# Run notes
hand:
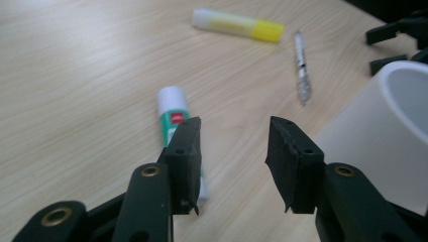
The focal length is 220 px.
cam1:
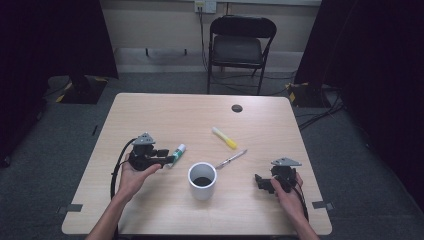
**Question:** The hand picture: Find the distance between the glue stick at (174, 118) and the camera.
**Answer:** Approx. 17.0 cm

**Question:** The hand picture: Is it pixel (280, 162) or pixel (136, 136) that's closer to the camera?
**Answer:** Pixel (280, 162)

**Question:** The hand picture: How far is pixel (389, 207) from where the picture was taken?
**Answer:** Approx. 5.4 cm

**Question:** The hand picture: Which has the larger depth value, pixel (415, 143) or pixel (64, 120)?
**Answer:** Pixel (64, 120)

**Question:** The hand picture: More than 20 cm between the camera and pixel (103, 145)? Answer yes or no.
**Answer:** No

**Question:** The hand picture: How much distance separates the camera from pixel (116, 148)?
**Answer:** Approx. 17.4 cm

